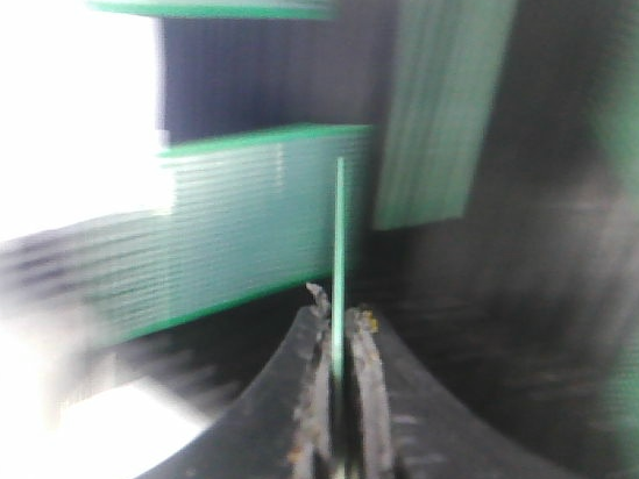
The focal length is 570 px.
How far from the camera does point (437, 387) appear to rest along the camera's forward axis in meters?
0.079

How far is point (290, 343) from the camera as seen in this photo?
0.099 metres

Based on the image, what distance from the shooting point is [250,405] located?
7.6cm

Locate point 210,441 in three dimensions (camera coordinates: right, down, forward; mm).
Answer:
(-12, 22, 65)

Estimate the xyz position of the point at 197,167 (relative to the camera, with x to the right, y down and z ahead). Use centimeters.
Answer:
(-6.3, -3.7, 29.6)

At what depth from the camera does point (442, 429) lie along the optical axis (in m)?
0.067

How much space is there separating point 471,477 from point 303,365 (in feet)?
0.118

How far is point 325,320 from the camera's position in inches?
4.23

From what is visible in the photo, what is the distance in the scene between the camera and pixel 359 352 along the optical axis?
0.093 m

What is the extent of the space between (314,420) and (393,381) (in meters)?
0.014

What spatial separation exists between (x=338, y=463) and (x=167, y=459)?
33mm

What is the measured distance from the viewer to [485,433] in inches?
2.60

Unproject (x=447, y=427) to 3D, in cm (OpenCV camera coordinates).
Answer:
(1.5, 2.2, 6.8)

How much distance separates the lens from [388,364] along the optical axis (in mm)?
85

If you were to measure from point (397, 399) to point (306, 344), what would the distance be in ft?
0.083

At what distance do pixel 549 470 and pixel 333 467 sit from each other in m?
0.032

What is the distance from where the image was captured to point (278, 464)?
2.33 inches
